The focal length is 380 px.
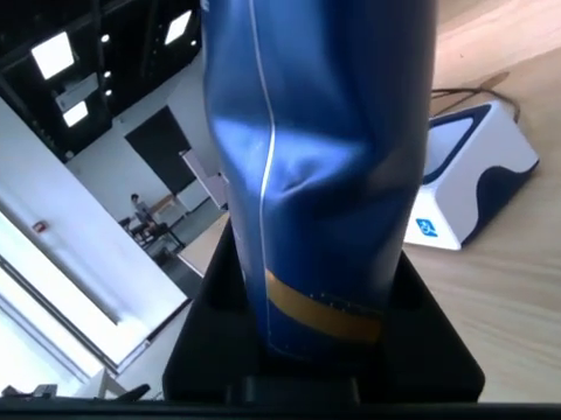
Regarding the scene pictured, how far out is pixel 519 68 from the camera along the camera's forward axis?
53.6cm

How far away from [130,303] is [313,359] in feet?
12.121

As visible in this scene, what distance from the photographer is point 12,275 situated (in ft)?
9.872

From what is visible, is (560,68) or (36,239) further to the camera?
(36,239)

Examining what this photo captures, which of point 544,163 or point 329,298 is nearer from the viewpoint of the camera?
point 329,298

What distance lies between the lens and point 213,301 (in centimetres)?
8.2

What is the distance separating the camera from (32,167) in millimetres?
3247

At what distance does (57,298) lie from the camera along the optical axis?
3.159 m

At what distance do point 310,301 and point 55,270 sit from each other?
3.687 meters

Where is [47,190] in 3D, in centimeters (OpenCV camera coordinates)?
(-202.0, -16.7, 326.8)

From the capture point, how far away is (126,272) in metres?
3.450

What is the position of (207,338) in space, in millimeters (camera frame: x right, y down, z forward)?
(-14, 25, 74)

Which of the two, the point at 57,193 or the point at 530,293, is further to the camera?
the point at 57,193

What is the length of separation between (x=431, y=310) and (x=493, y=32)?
61.3 cm

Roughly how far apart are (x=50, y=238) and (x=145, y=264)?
32.10 inches

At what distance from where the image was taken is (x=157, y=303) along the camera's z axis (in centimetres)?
351.3

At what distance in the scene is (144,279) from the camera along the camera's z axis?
3508mm

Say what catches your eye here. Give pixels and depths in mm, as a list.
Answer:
- blue tube (323, 152): 49 mm
- scanner (472, 191): 298 mm
